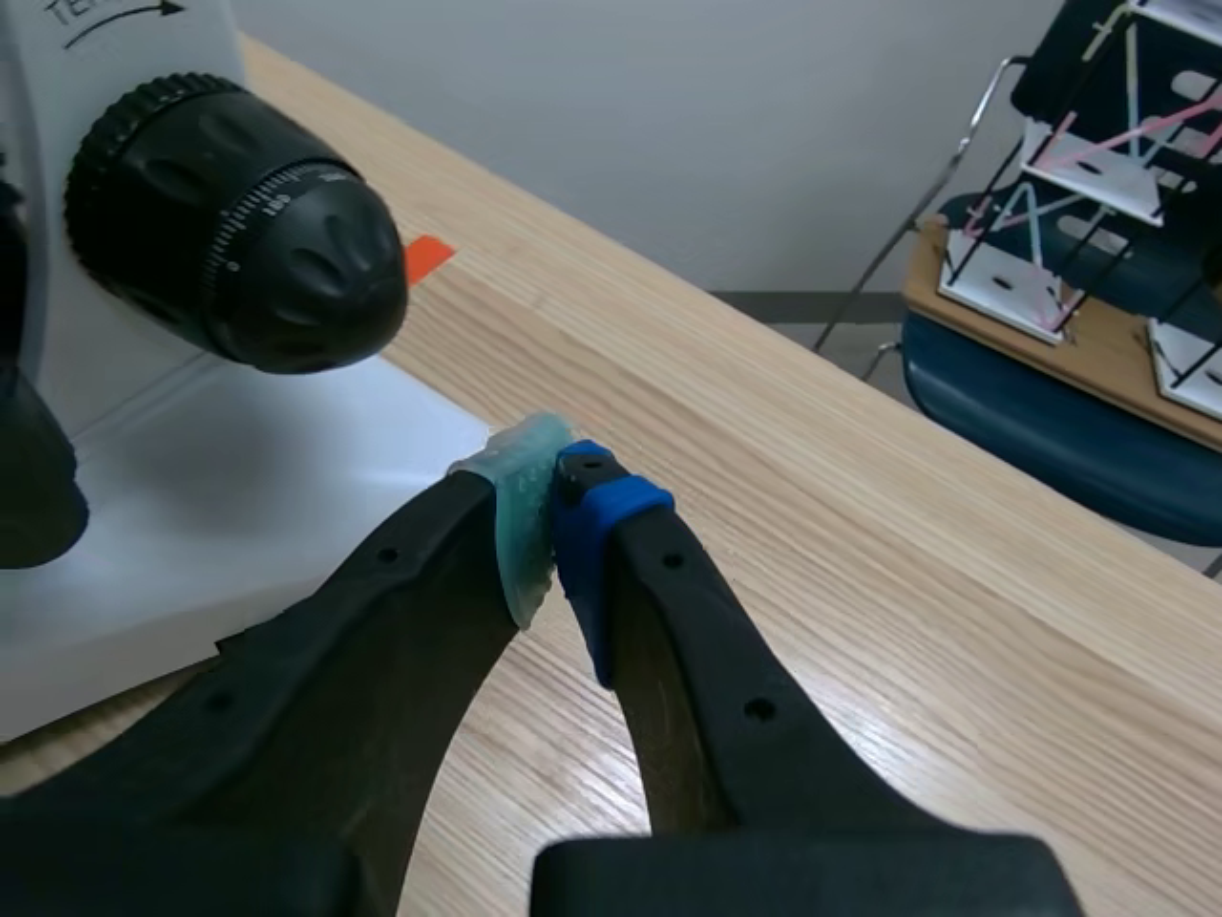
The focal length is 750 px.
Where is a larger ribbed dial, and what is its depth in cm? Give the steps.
Location: (153, 182)
Opposite edges: (176, 333), (307, 131)
Size in pixels = √((307 - 176)² + (333 - 131)²) = 241 px
Physical size ≈ 5.1 cm
Depth = focal length · physical size / size in pixels = 750 · 5.1 / 241 = 15.9 cm
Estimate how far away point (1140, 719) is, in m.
0.286
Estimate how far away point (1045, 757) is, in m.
0.269
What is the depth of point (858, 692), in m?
0.269
